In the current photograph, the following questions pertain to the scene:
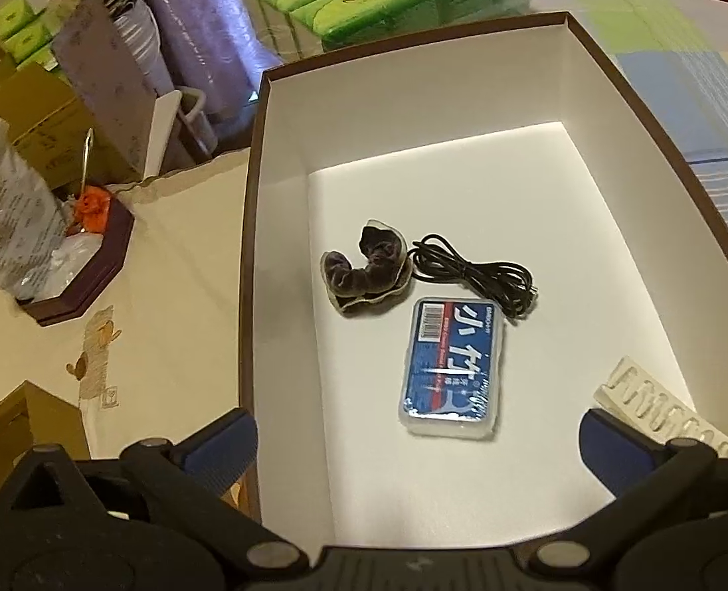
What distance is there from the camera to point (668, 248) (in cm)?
26.5

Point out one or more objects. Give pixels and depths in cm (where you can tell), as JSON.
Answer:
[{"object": "white ribbed strip", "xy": [655, 404], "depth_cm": 23.5}, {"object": "dark tray", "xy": [101, 268], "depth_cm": 84.0}, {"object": "dark scrunchie", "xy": [365, 271], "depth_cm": 33.8}, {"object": "blue-labelled clear case", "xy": [454, 378]}, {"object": "coiled black cable", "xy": [475, 275]}]

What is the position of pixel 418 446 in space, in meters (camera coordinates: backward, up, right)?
(-0.302, -0.095, 0.033)

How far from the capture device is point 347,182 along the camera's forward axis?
1.414ft

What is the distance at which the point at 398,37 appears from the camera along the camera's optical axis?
1.123 ft

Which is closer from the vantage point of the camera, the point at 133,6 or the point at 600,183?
the point at 600,183

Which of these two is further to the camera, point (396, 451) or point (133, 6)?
point (133, 6)

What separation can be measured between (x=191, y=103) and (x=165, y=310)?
1042 mm

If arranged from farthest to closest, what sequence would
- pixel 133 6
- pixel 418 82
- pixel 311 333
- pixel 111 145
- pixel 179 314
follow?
pixel 133 6, pixel 111 145, pixel 179 314, pixel 418 82, pixel 311 333

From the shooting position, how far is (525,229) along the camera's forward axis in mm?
365

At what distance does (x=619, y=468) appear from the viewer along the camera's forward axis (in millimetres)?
103

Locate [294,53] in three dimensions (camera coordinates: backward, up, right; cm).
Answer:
(-49.0, 26.1, -8.1)

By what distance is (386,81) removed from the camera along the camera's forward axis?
37.1 cm

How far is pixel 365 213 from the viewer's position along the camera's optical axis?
408 millimetres

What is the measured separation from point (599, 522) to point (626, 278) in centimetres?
30.5

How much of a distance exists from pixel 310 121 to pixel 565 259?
23.4 centimetres

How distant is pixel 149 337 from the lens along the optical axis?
2.531ft

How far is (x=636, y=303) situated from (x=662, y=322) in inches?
0.94
